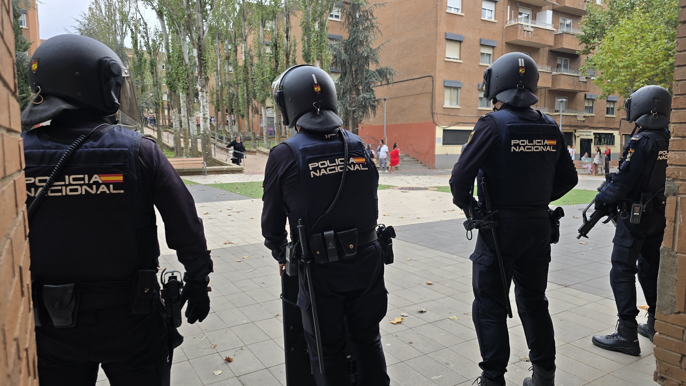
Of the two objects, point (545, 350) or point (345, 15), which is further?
point (345, 15)

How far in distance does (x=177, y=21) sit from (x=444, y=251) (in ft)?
68.7

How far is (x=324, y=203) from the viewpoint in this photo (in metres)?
2.51

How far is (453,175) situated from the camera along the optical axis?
3.20 m

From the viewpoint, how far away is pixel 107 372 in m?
1.98

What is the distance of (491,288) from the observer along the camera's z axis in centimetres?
300

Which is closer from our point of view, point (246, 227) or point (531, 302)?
point (531, 302)

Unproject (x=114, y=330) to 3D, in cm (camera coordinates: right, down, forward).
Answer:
(-98, 59, 192)

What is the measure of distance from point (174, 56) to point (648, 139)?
22.8m

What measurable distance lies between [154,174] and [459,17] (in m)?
32.5

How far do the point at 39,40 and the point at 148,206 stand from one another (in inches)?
1512

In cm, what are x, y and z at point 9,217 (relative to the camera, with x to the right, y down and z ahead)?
(-64, 5, 86)

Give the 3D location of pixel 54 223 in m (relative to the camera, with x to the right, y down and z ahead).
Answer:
(-1.20, 0.13, 1.87)

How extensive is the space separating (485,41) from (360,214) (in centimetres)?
3300

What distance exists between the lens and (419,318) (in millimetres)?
4344

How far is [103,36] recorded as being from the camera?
29.2m

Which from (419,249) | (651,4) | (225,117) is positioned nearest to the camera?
(419,249)

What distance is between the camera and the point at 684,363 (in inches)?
105

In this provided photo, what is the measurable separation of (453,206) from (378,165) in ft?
51.4

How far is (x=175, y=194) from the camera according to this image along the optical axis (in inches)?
82.0

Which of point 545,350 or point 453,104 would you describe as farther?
point 453,104

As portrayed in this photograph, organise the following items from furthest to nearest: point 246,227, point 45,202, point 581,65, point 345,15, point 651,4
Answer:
point 581,65, point 345,15, point 651,4, point 246,227, point 45,202

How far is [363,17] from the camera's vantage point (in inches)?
1172
